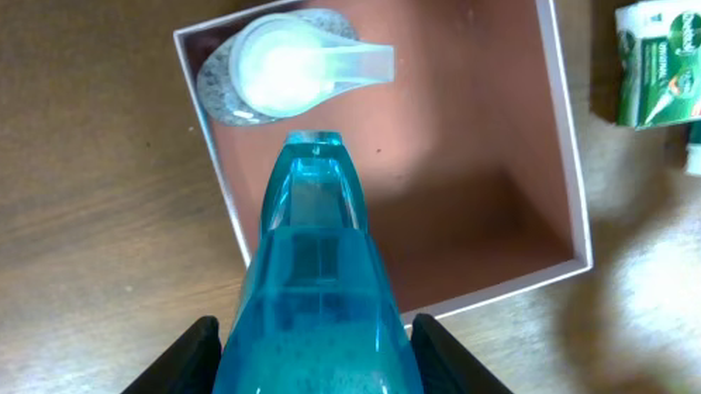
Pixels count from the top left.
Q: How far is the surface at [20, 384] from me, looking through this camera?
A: The surface at [20, 384] sits about 344 millimeters away.
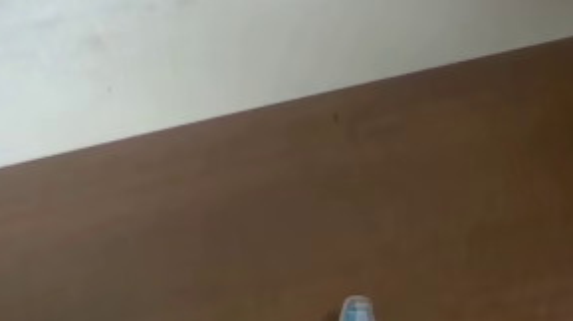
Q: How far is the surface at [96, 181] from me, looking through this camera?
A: The surface at [96, 181] sits about 553 millimeters away.
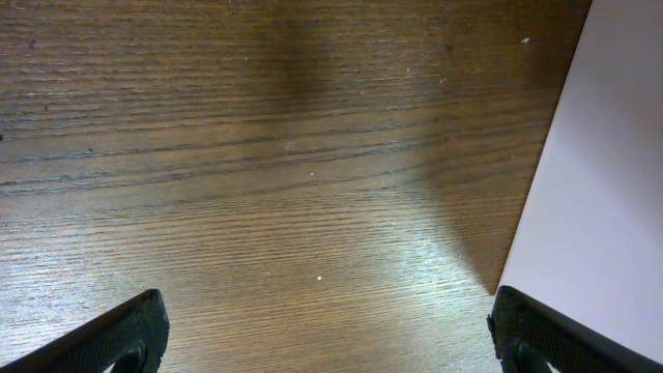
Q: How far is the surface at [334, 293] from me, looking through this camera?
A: The surface at [334, 293] sits about 165 millimeters away.
